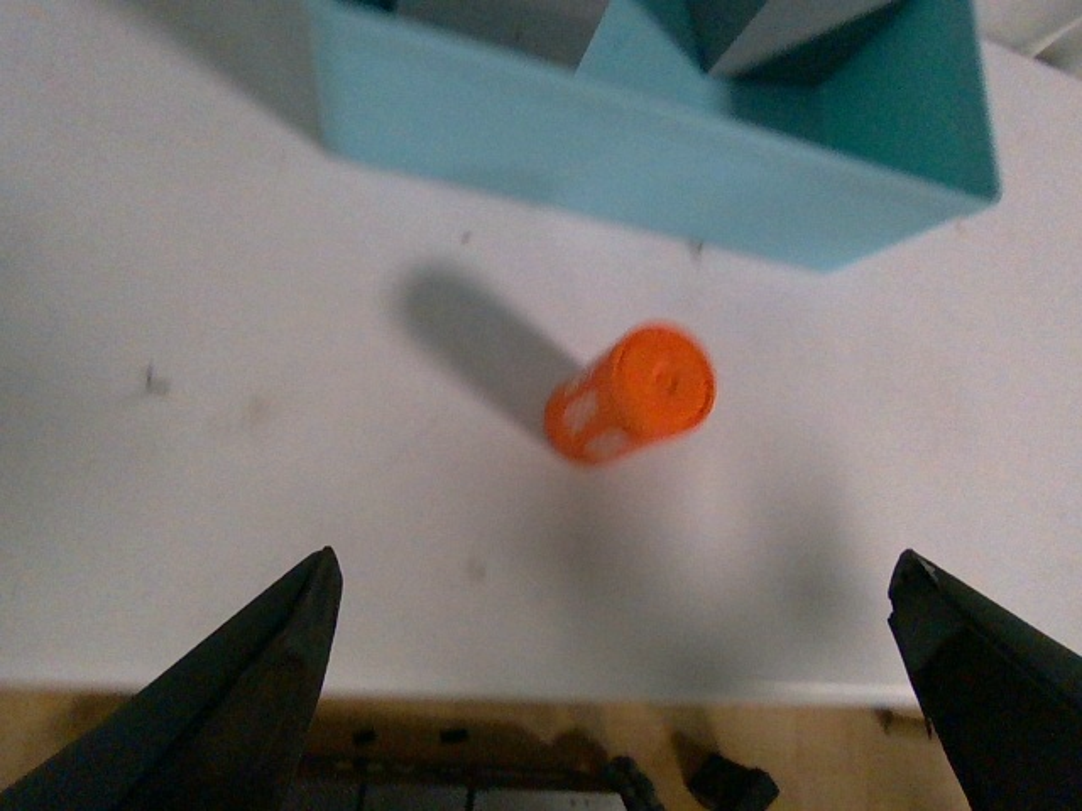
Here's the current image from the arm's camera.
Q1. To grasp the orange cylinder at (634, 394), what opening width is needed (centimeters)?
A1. 3.9 cm

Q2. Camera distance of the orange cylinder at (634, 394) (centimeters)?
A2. 24.9 cm

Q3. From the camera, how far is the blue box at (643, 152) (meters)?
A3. 0.293 m

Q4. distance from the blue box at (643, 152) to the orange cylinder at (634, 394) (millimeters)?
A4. 116 mm

